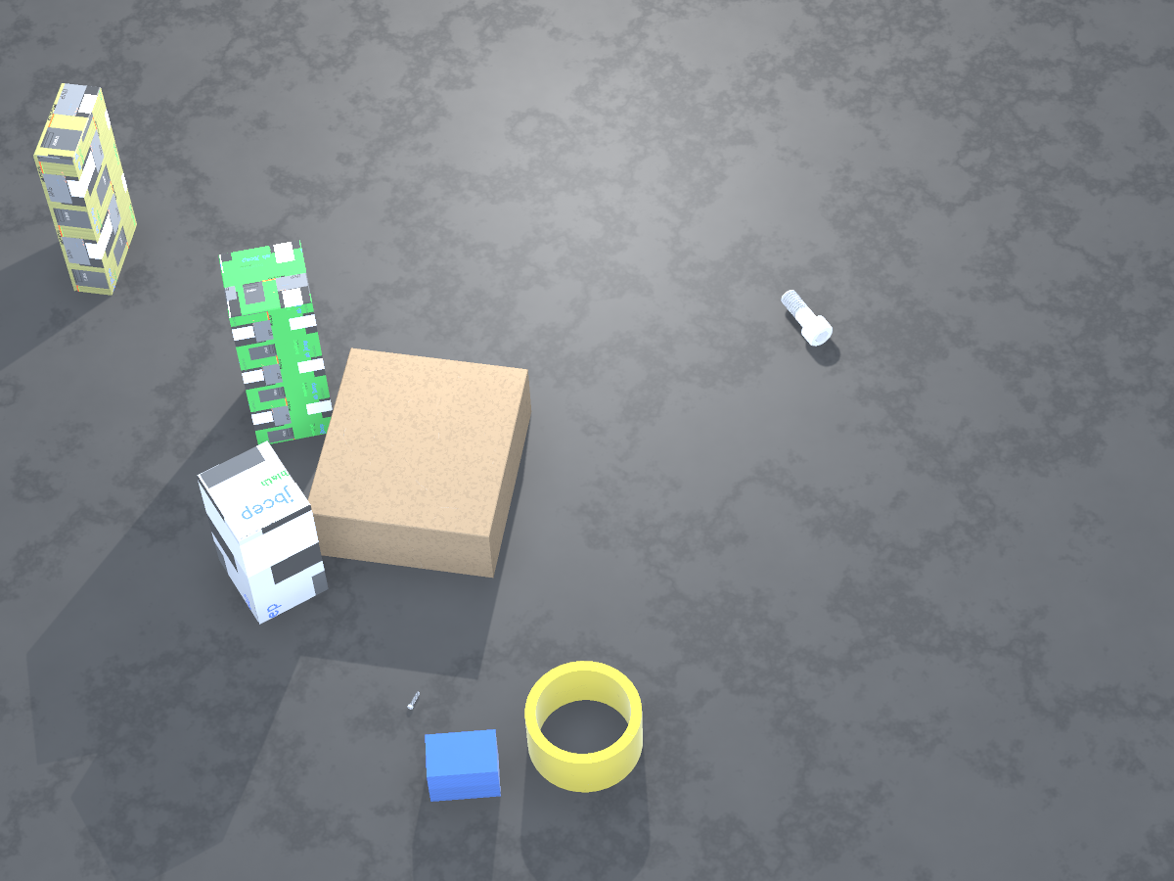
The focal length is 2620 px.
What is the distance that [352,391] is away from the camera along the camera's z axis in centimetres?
225.3

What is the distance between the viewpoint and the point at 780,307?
237.2 centimetres

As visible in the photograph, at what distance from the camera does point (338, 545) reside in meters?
2.214

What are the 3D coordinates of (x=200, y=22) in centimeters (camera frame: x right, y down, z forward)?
(-38.5, -41.6, 260.4)

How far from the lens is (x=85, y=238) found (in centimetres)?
234.0

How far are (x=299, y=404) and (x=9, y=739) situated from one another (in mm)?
376

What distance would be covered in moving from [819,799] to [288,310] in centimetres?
58.8

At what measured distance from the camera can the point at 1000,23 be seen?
256.8 cm

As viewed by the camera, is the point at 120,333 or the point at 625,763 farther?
the point at 120,333

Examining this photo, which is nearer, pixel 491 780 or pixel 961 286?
pixel 491 780

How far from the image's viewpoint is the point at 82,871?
2067 millimetres

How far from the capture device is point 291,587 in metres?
2.179

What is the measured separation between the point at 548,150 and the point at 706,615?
1.766 feet

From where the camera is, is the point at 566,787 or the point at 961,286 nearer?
the point at 566,787

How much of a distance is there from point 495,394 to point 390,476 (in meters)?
0.120

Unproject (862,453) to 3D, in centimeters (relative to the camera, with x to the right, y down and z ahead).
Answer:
(23.9, 1.1, 227.6)

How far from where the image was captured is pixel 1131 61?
8.314 ft
